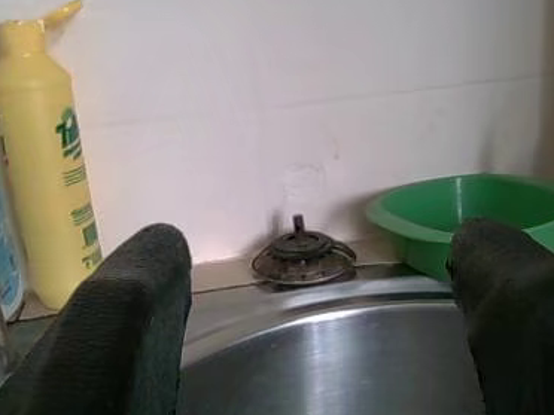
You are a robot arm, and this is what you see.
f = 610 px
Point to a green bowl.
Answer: [435, 207]
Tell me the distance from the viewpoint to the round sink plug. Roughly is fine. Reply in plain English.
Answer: Estimated at 0.43 m.
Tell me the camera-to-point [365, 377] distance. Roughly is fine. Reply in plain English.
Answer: About 0.38 m from the camera.
